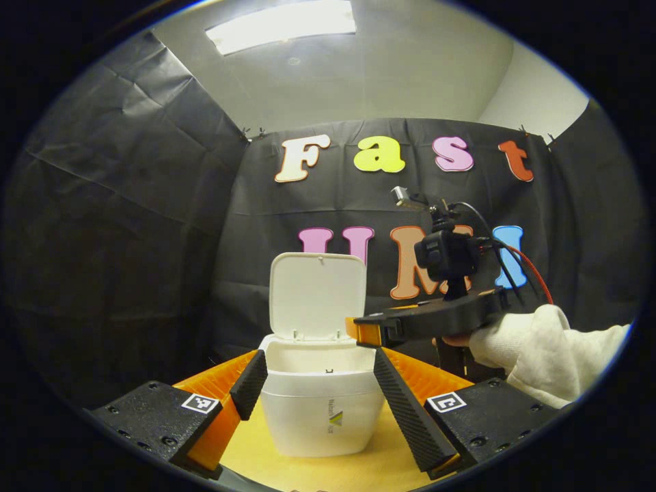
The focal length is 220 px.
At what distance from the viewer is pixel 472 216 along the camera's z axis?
0.734m

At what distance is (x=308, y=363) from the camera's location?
0.398m

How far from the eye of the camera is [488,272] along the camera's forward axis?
2.272 feet

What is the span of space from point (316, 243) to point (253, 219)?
14.31 inches

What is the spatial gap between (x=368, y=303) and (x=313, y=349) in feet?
1.506

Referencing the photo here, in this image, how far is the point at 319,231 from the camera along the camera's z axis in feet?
2.972

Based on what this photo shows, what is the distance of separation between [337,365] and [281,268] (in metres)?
0.269

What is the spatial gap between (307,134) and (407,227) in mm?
837

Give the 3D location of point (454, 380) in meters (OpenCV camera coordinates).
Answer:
(0.068, 0.081, 0.079)

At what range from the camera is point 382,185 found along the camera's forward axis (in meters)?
0.883

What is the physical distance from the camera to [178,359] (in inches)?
22.72

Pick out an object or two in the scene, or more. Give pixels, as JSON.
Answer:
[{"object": "white sleeve", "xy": [541, 349]}, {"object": "black cloth wall", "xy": [124, 226]}, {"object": "worktop", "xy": [323, 472]}, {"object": "bin", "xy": [323, 404]}]

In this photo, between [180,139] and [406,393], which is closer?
[406,393]

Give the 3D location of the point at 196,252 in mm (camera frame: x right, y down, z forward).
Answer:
(-545, 29, 778)

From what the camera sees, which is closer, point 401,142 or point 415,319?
point 415,319

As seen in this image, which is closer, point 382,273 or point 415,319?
point 415,319

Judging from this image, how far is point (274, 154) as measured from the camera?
42.44 inches

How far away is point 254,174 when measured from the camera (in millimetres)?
1063
